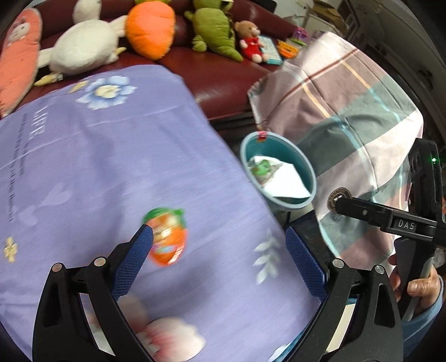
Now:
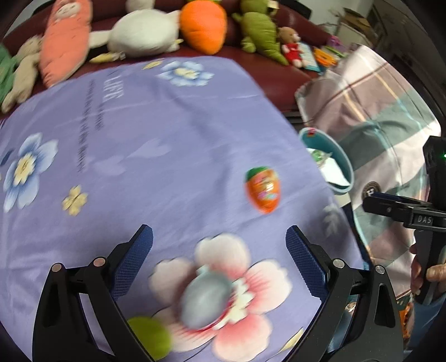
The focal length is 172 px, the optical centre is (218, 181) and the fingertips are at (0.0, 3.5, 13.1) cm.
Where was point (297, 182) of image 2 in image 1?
[215, 219]
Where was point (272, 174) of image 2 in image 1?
[167, 220]
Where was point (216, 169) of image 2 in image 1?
[108, 217]
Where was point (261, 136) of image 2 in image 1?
[173, 162]
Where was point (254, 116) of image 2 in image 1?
[169, 134]
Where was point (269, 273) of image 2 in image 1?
[172, 330]
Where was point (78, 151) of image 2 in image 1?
[9, 200]
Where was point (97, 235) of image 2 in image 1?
[28, 281]
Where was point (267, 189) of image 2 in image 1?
[160, 240]
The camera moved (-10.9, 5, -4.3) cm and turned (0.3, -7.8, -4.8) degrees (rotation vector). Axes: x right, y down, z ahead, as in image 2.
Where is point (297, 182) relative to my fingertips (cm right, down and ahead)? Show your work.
Match in image 1: (215, 219)
Lens distortion: too large to triangulate
Estimated depth ~ 26.3 cm
Right of the camera ~ 13.2 cm
Down from the camera ~ 0.2 cm
From the fingertips = (right, down, depth) - fingertips = (13.2, 0.2, 26.3) - (0.0, 3.5, 13.1) = (13.2, -3.3, 13.2) cm
Is that point where the fingertips would close? no
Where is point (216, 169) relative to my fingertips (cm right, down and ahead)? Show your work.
Match in image 1: (108, 217)
Lens distortion: too large to triangulate
Estimated depth ~ 23.6 cm
Right of the camera = (x - centre x) * depth / focal length = (216 - 218) * 23.6 / 172 = -0.3 cm
Down from the camera = (y - centre y) * depth / focal length = (169 - 181) * 23.6 / 172 = -1.6 cm
From the fingertips = (right, down, depth) - fingertips = (-0.3, -1.6, 23.6) - (0.0, 3.5, 13.1) = (-0.3, -5.1, 10.5) cm
Is that point where the fingertips would close? no
